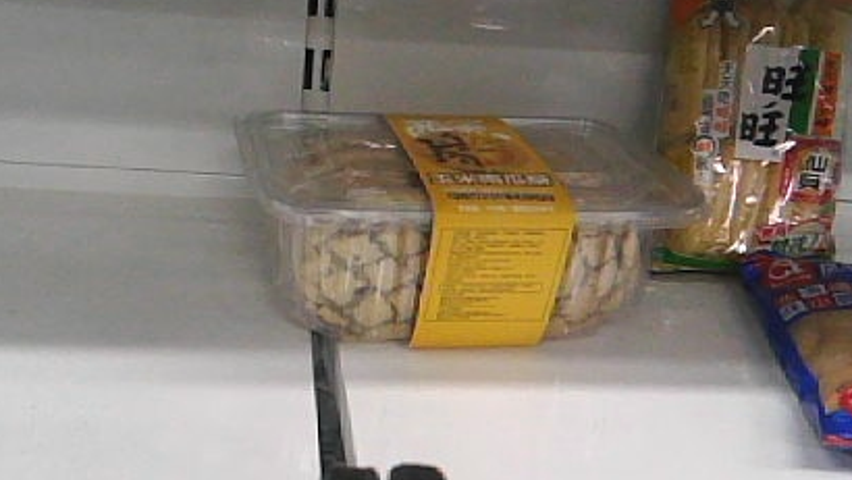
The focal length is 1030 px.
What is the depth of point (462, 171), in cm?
54.5
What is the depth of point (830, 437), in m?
0.477
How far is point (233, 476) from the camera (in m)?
0.443
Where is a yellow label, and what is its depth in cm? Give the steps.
Pixel: (503, 215)
Opposite edges: (432, 233), (575, 219)
Apparent span = √((575 - 432)² + (233 - 219)²) = 144 px
True span ≈ 7.4 cm
Distance from the camera = focal length × true span / apparent span = 1030 × 7.4 / 144 = 52.9 cm
